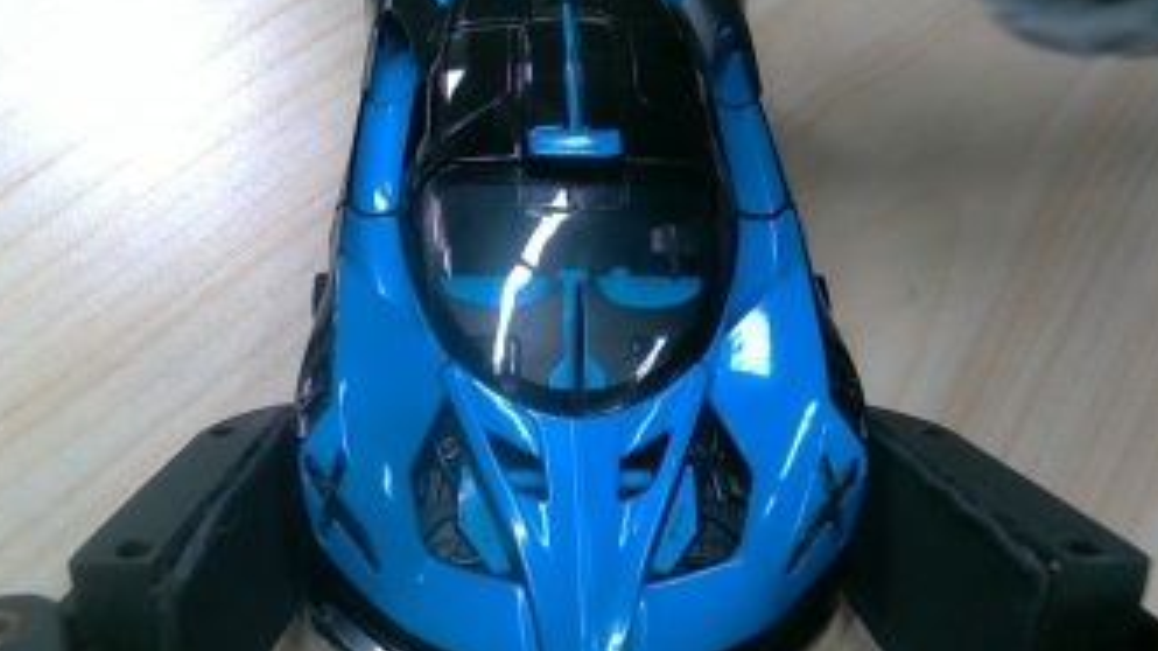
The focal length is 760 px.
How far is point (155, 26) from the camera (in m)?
0.16
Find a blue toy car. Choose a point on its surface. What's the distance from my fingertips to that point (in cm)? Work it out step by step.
Where the fingertips would meet: pixel (558, 456), depth: about 11.4 cm
Blue toy car: pixel (582, 467), depth: about 7.8 cm
Forward = object depth - fingertip depth = 7.8 - 11.4 = -3.6 cm
Right of the fingertips: about 0.0 cm
Down from the fingertips: about -0.1 cm
Straight-line distance = sqrt(forward^2 + right^2 + down^2) = sqrt((-3.6)^2 + 0.0^2 + (-0.1)^2) = 3.6 cm
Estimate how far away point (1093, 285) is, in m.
0.13
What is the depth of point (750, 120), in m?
0.10
